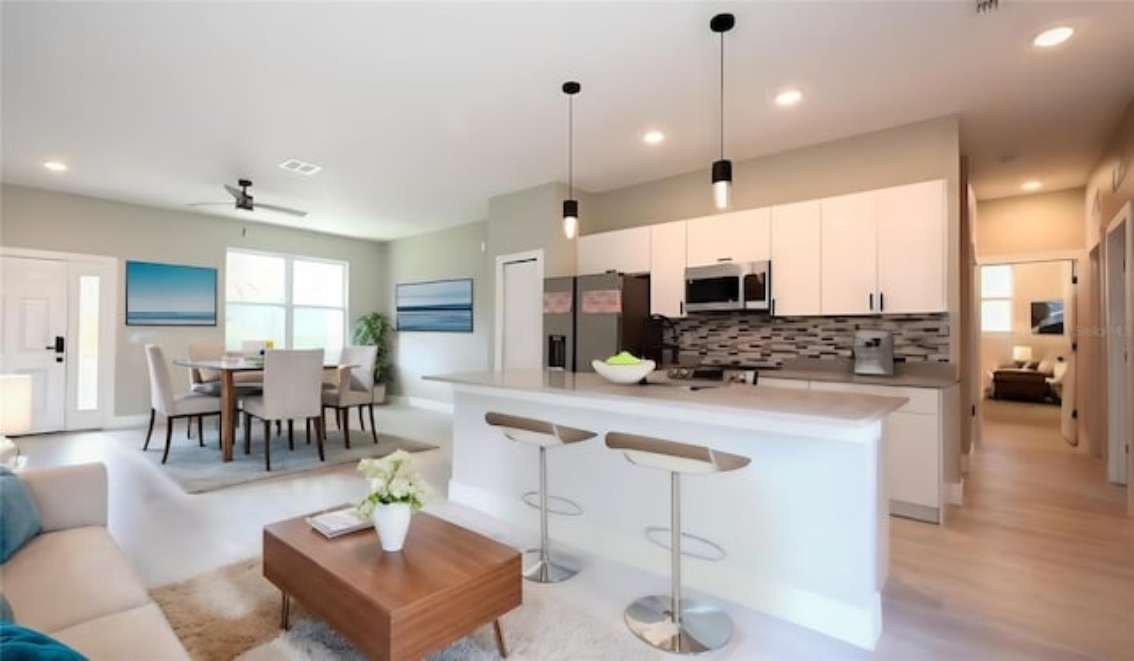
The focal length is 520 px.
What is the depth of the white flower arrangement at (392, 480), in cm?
181.2
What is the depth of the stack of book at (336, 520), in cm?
205.3
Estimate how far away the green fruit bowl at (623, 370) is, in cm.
262.5
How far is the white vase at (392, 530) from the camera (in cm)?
181.9
